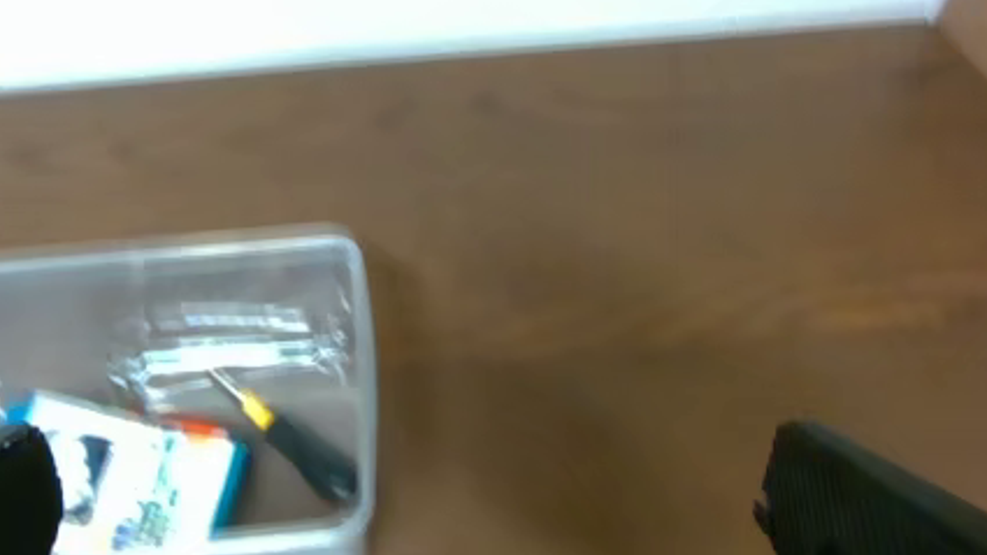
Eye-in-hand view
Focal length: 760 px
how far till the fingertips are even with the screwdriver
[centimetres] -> 27.2 centimetres.
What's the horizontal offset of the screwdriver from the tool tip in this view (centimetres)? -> 4.3 centimetres left.
